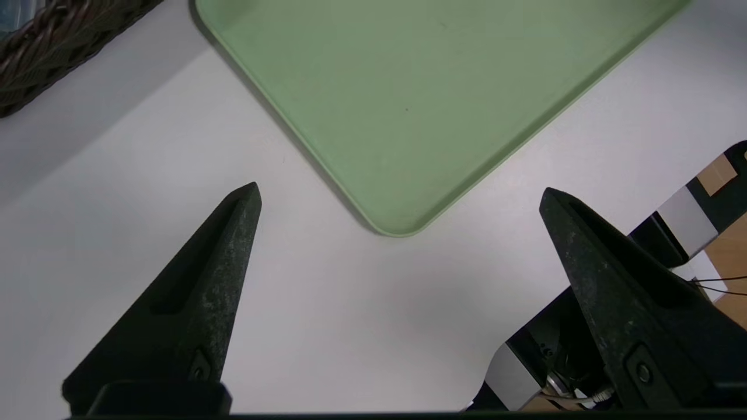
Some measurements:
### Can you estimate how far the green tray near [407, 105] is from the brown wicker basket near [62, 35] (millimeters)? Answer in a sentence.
distance from the brown wicker basket near [62, 35] to the green tray near [407, 105] is roughly 233 millimetres

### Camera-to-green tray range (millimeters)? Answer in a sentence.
Relative to the camera, the green tray sits at a depth of 324 millimetres.

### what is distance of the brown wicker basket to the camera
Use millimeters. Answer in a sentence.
In this image, the depth of the brown wicker basket is roughly 204 millimetres.

